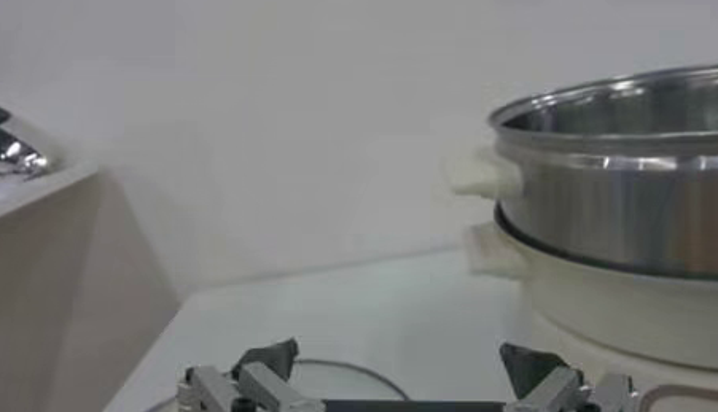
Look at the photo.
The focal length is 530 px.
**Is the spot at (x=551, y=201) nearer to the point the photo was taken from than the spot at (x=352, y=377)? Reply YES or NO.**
YES

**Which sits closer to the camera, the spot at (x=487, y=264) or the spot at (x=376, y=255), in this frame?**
Looks like the spot at (x=487, y=264).

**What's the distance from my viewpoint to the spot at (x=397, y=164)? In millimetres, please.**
703 mm.

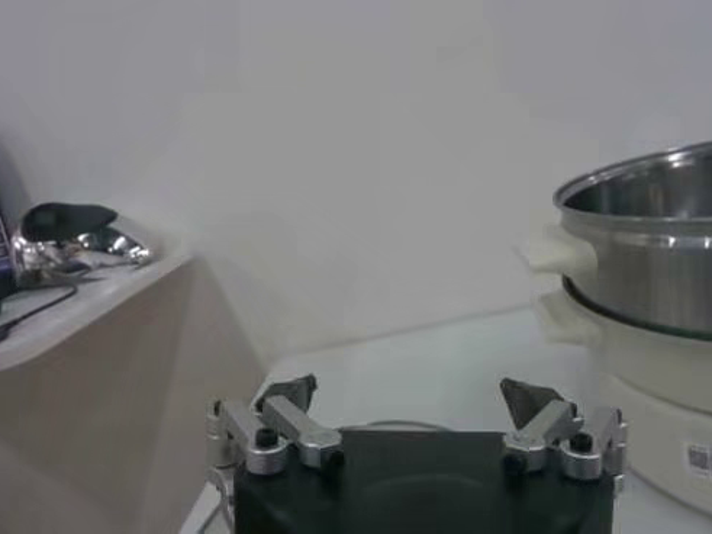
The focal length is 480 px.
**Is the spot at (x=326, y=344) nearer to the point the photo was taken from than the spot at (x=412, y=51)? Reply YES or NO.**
NO

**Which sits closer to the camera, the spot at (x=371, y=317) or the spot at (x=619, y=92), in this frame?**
Looks like the spot at (x=619, y=92).

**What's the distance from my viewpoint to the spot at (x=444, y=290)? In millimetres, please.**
722 mm.

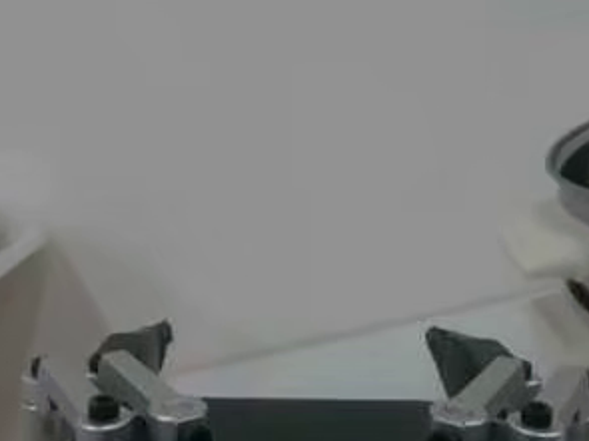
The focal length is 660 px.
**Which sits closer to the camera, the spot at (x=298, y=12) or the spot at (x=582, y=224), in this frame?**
Looks like the spot at (x=582, y=224).

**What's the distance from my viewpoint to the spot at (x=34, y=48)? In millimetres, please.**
676 mm.

